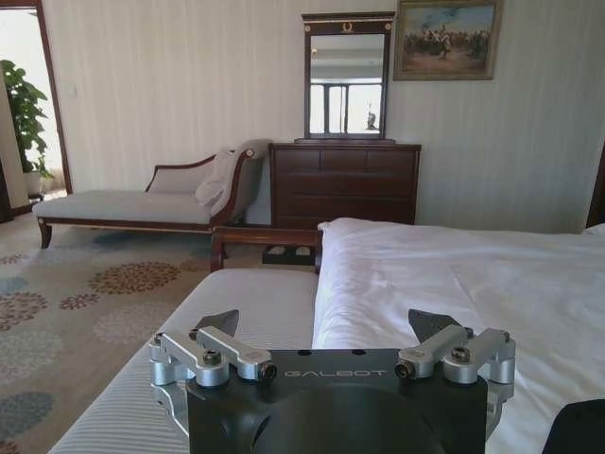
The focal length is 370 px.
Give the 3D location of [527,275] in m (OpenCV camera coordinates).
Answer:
(0.588, 0.114, 0.977)

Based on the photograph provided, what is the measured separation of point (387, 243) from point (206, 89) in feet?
9.015

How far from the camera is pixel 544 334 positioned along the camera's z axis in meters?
0.716

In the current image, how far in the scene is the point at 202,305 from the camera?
1.235m

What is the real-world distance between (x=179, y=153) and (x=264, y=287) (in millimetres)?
2585

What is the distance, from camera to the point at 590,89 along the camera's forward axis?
9.938 feet

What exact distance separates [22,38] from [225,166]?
2.519 meters

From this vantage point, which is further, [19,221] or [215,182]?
[19,221]

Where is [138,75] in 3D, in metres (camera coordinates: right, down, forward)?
(-1.513, -1.437, 3.382)

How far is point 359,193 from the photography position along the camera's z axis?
2.978m

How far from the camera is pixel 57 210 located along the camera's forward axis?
9.834 feet

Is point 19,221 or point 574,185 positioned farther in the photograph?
point 19,221

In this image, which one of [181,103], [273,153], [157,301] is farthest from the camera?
[181,103]

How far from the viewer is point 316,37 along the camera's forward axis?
3.099 meters

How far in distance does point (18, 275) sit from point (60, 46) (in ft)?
7.118

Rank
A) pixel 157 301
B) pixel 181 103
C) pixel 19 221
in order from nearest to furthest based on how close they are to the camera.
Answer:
1. pixel 157 301
2. pixel 181 103
3. pixel 19 221

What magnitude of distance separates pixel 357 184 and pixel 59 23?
3.053 meters

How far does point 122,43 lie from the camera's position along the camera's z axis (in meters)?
3.319

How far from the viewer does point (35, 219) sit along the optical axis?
401.1 centimetres

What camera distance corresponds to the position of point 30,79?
3824mm

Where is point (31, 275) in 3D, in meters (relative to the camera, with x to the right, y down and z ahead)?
(-1.900, 0.302, 2.578)

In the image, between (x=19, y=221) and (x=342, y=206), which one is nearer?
(x=342, y=206)

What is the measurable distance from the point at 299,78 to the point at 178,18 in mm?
1174
